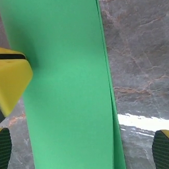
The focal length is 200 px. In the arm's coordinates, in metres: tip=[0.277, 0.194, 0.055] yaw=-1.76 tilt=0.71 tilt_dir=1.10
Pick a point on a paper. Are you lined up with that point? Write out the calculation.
Paper: pixel (58, 58)
Spot straight below the gripper: (124, 105)
Offset right in the picture ≈ -0.053 m
Offset up in the picture ≈ 0.021 m
Picture right, in the arm's axes = (cos(yaw), sin(yaw)) = (cos(-1.76), sin(-1.76)) = (-0.188, -0.982)
Picture up, in the arm's axes = (-sin(yaw), cos(yaw)) = (0.982, -0.188)
Move = offset right × picture right + offset up × picture up = -0.053 × (-0.188, -0.982) + 0.021 × (0.982, -0.188) = (0.031, 0.048) m
Goal = tip + move = (0.277, 0.194) + (0.031, 0.048) = (0.308, 0.242) m
Length of the move = √(0.031² + 0.048²) = 0.057 m
Lined up (within 0.02 m)? 0.057 ≥ 0.02, so no
